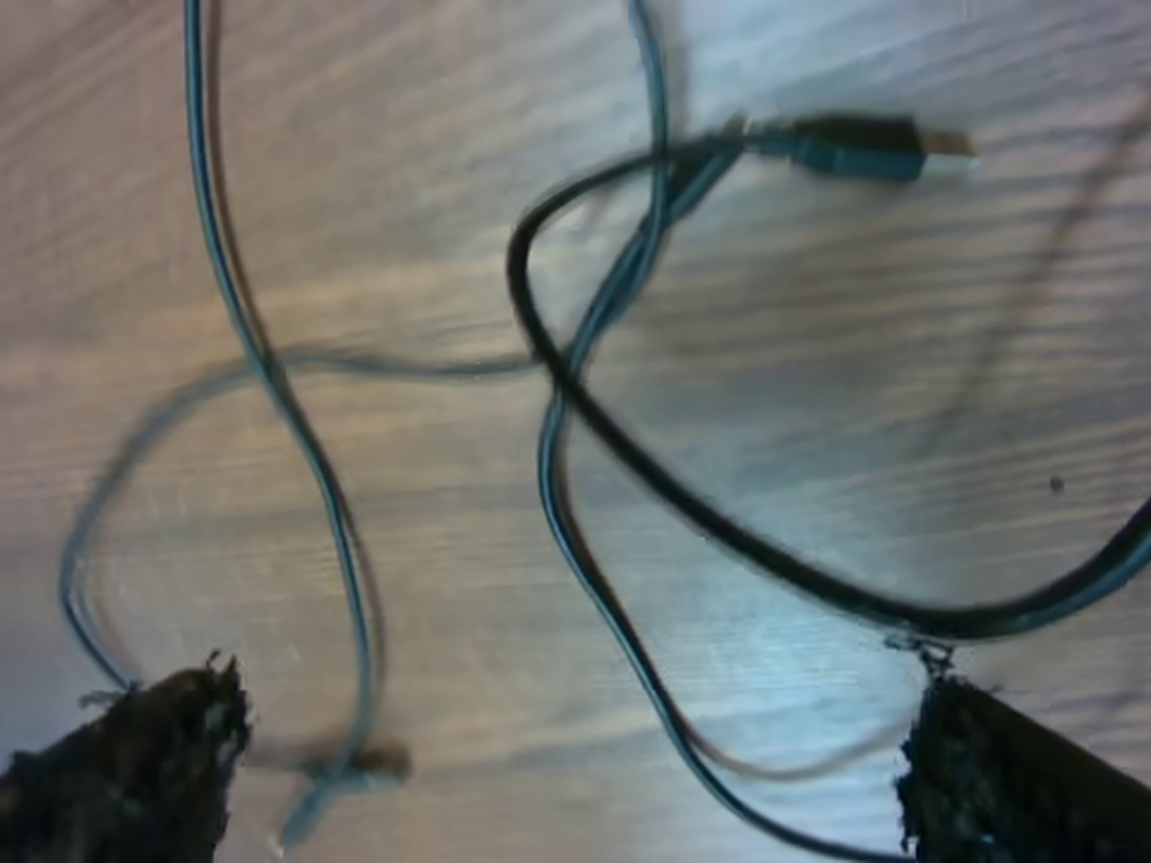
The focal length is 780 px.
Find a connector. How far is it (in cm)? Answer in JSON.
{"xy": [864, 147], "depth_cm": 18.6}
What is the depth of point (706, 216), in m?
0.204
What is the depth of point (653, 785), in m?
0.274
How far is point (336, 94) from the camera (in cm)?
21.8
